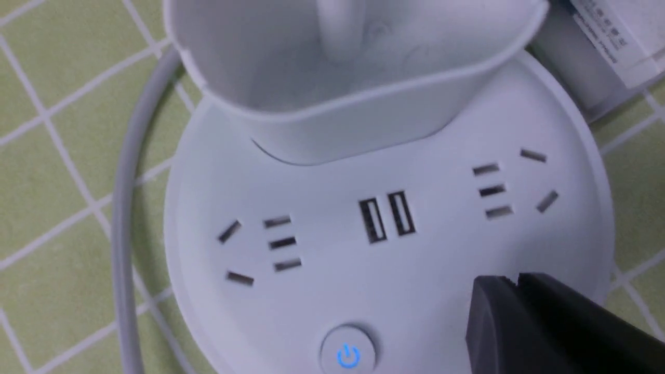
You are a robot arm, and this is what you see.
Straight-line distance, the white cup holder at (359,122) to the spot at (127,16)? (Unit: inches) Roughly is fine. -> Approximately 5 in
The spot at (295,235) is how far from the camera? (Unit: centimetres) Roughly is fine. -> Approximately 13 cm
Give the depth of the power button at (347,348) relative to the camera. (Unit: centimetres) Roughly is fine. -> Approximately 13 cm
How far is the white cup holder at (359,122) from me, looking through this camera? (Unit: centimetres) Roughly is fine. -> Approximately 10 cm
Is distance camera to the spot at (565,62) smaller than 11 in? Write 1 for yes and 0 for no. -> 1
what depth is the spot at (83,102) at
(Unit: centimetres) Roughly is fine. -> Approximately 17 cm
